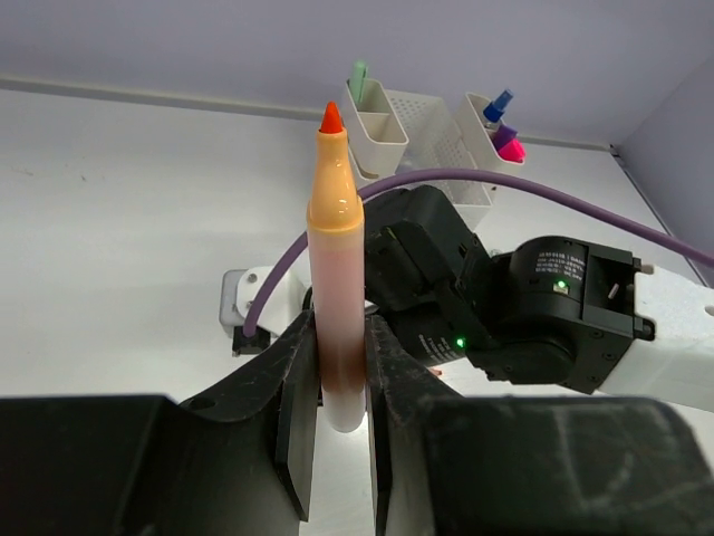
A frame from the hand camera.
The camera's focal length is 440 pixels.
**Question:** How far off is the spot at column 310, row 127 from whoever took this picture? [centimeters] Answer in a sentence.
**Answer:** In this image, the depth of the spot at column 310, row 127 is roughly 63.4 centimetres.

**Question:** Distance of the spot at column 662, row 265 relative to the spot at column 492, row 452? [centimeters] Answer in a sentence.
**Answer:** The real-world distance between the spot at column 492, row 452 and the spot at column 662, row 265 is approximately 84.9 centimetres.

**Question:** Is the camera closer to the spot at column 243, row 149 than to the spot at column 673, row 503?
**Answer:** No.

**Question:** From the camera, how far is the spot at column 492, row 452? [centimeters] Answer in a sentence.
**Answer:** Seen from the camera, the spot at column 492, row 452 lies at a depth of 3.2 centimetres.

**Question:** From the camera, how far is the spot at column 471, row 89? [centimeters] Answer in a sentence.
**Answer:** Looking through the camera, the spot at column 471, row 89 is about 71.9 centimetres away.

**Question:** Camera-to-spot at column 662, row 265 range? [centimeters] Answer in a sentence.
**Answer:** The camera sees the spot at column 662, row 265 at a depth of 72.2 centimetres.

